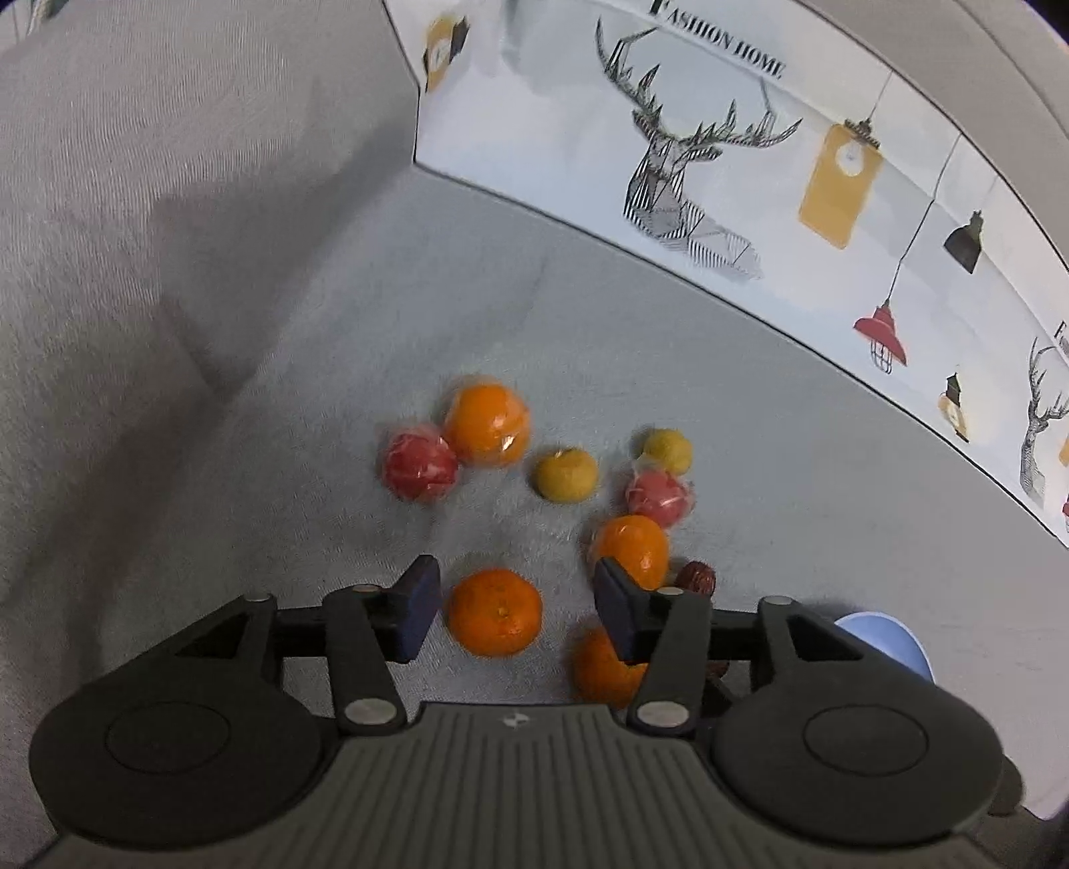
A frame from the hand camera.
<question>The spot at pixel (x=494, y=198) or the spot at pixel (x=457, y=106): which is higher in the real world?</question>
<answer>The spot at pixel (x=457, y=106).</answer>
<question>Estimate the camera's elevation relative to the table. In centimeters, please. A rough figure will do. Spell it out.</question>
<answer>Twenty-two centimetres.</answer>
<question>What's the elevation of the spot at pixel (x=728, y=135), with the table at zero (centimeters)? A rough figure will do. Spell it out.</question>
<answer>Six centimetres.</answer>
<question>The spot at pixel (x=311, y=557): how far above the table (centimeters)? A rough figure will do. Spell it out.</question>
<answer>Zero centimetres.</answer>
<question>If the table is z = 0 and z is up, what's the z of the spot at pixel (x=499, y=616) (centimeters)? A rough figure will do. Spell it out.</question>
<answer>Three centimetres.</answer>
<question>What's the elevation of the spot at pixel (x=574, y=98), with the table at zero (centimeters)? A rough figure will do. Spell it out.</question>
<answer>Four centimetres.</answer>
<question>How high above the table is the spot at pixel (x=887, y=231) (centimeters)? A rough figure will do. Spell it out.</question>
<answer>Eight centimetres.</answer>
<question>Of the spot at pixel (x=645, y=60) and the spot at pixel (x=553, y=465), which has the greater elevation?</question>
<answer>The spot at pixel (x=645, y=60).</answer>
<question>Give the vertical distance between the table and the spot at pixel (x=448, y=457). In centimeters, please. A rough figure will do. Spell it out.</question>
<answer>Two centimetres.</answer>
